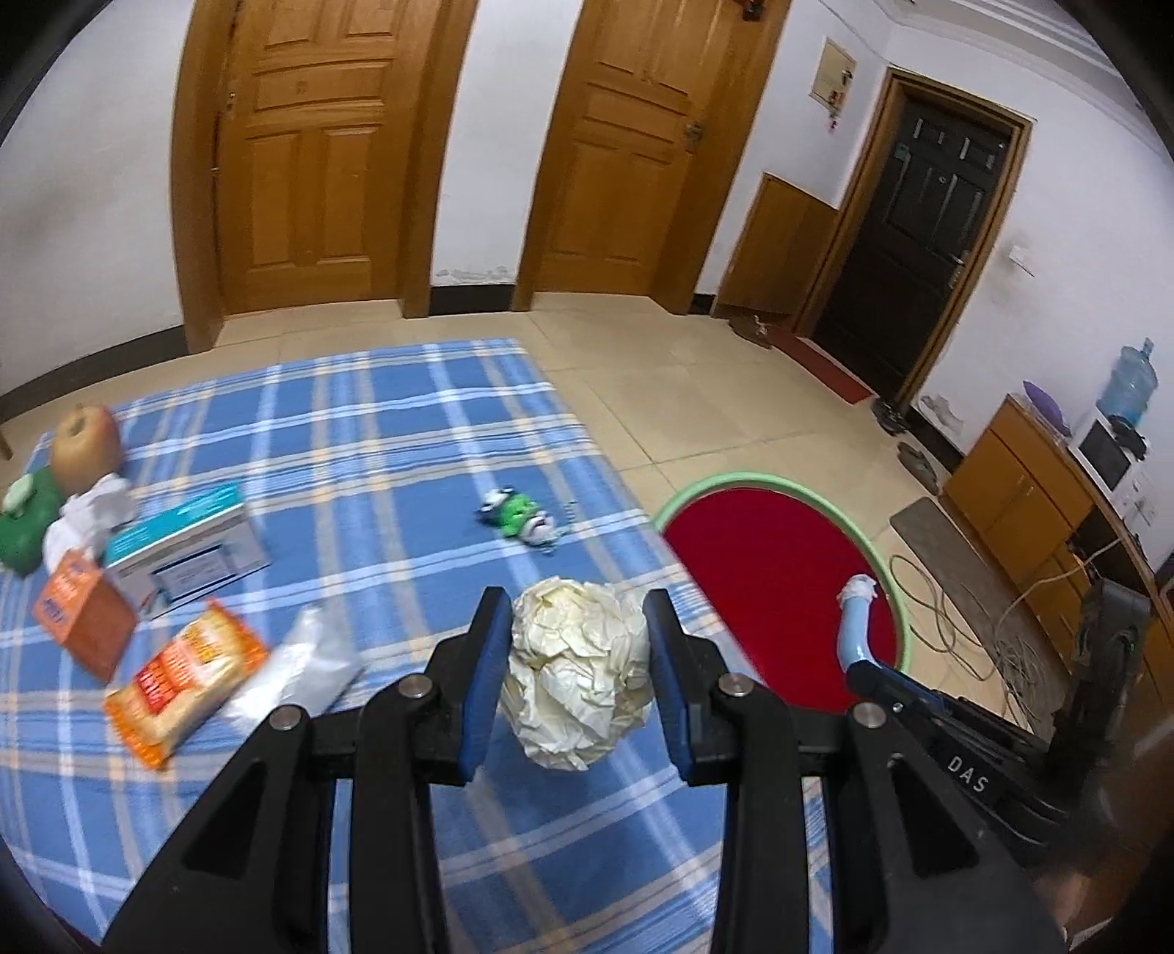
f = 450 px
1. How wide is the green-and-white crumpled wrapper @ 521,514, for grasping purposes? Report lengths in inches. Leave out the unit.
1.0
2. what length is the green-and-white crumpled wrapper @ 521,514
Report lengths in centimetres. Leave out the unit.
4.9
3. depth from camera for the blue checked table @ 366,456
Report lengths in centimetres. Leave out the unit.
27.8
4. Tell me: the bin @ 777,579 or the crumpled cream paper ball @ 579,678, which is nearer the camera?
crumpled cream paper ball
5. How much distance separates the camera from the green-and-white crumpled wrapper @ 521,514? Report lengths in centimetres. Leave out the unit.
25.4
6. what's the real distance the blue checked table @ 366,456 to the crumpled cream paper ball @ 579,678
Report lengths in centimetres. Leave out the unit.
23.8
